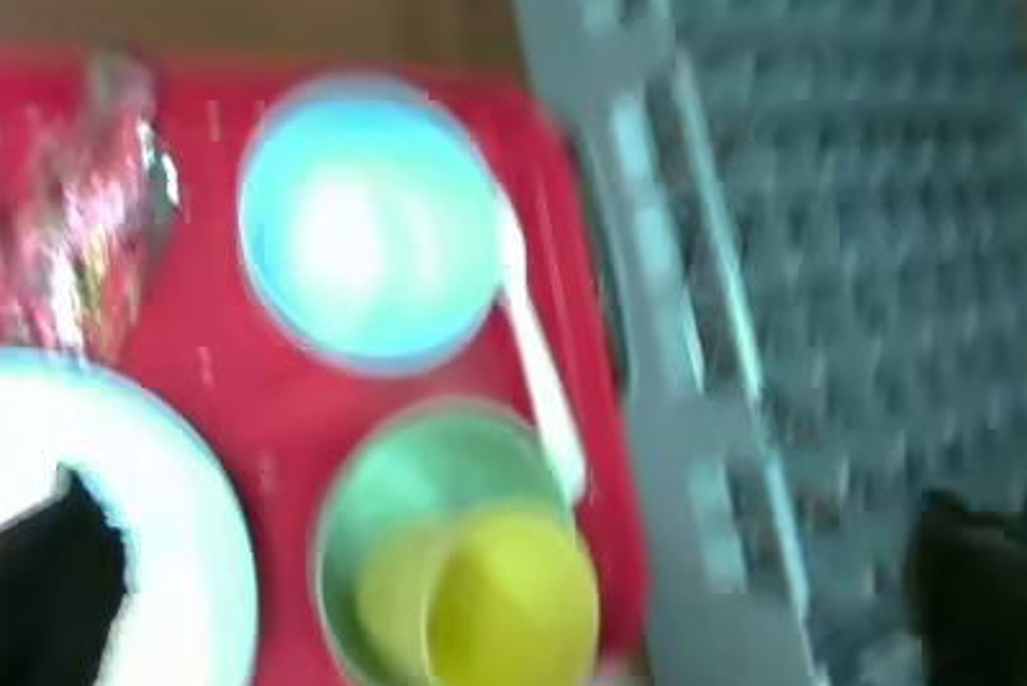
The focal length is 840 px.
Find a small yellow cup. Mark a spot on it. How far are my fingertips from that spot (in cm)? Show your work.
Where the fingertips would meet: pixel (505, 530), depth ~ 9.5 cm
Small yellow cup: pixel (478, 617), depth ~ 32.9 cm
Ahead = object depth - fingertip depth = 32.9 - 9.5 = 23.4 cm
Right of the fingertips ~ -1.3 cm
Down from the fingertips ~ 11.7 cm
Straight-line distance = sqrt(ahead**2 + right**2 + down**2) = sqrt(23.4**2 + (-1.3)**2 + 11.7**2) = 26.2 cm
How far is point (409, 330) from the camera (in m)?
0.380
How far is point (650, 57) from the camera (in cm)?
40.4
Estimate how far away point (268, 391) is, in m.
0.353
